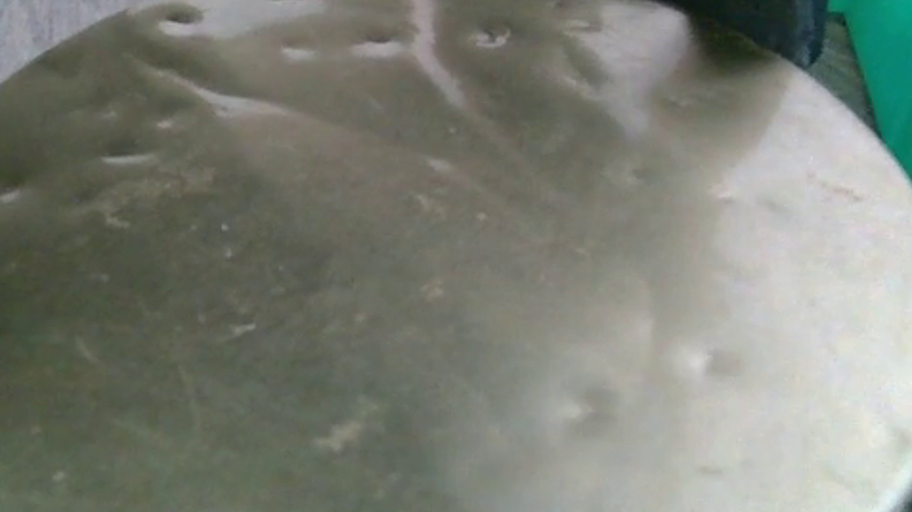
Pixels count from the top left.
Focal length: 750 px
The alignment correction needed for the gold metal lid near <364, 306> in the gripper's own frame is 0cm to the left and 4cm up.
